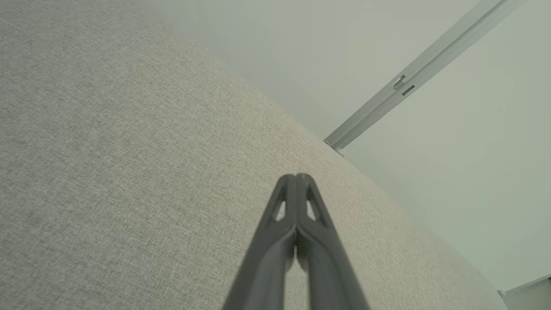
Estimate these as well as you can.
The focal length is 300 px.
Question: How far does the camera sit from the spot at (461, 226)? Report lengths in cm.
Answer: About 94 cm from the camera.

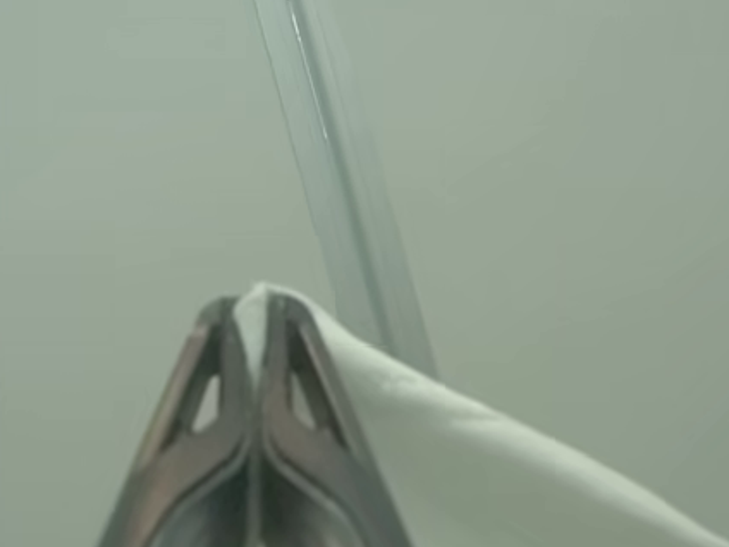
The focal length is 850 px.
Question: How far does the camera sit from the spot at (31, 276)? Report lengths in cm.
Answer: About 61 cm from the camera.

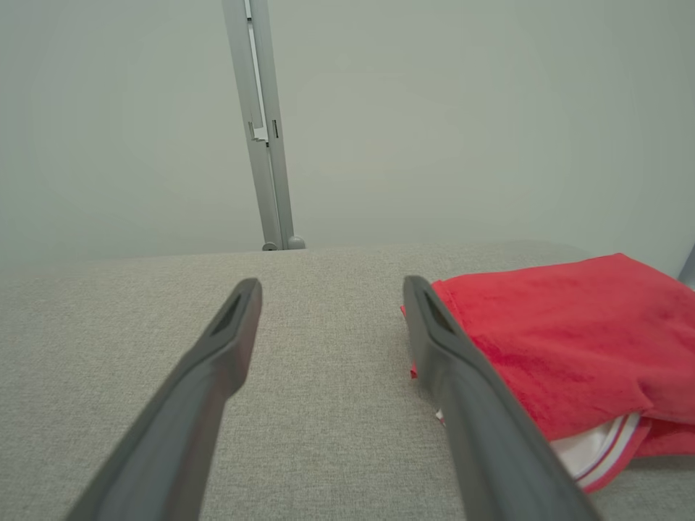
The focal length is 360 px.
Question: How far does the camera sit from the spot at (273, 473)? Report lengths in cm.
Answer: About 23 cm from the camera.

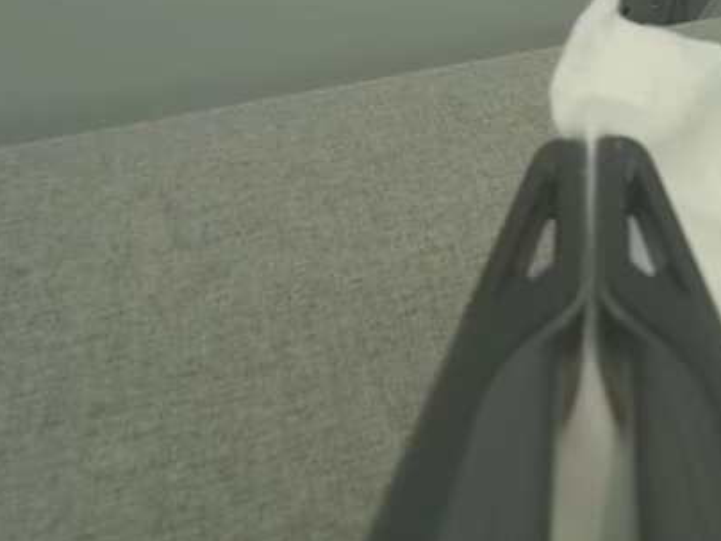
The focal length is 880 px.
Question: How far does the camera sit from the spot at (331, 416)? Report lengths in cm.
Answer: About 17 cm from the camera.

